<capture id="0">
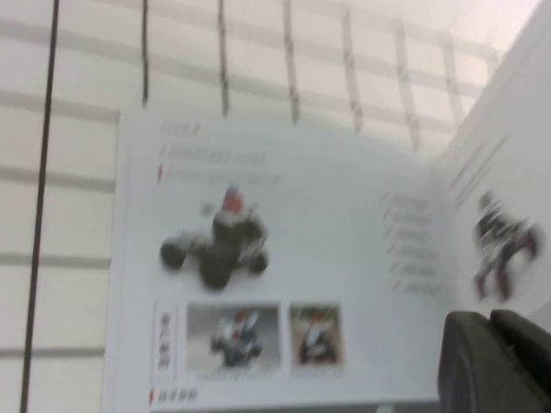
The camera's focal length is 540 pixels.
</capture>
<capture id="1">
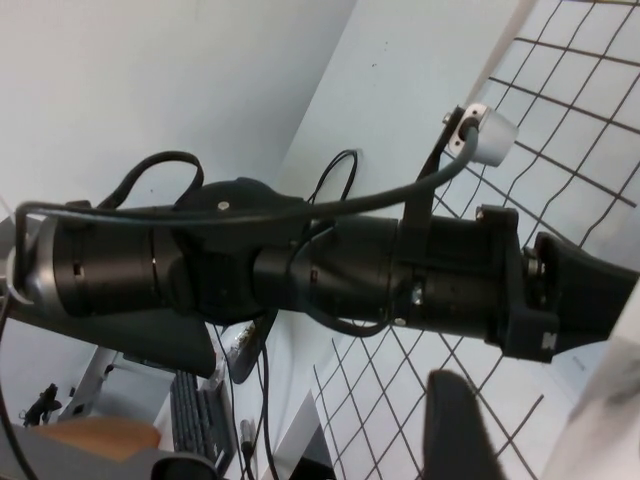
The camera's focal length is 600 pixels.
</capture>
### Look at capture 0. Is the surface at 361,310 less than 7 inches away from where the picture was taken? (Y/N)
N

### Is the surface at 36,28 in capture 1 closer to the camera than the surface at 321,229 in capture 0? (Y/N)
N

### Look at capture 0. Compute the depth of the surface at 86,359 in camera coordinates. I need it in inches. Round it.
10 inches

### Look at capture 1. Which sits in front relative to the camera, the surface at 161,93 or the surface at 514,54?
the surface at 514,54

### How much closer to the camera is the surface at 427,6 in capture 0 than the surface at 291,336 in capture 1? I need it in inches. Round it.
18 inches

